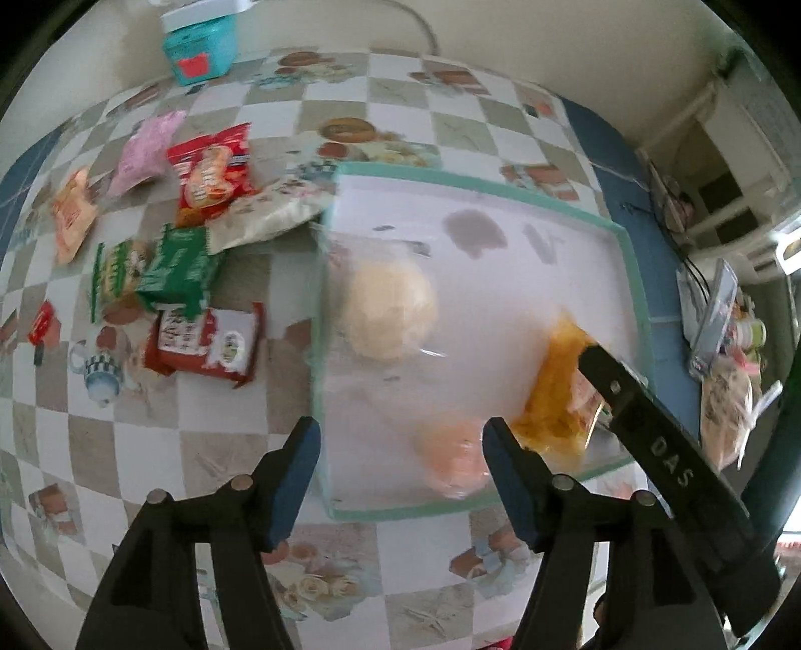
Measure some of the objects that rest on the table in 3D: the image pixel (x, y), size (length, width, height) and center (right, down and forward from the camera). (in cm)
1. green snack package: [181, 272], [7.0, 5.0, 4.9], [-13.2, -3.8, 15.9] cm
2. red snack package: [213, 170], [7.3, 6.4, 4.2], [-13.8, -11.1, 17.9] cm
3. white snack package: [288, 202], [7.8, 4.5, 4.0], [-8.6, -6.9, 18.1] cm

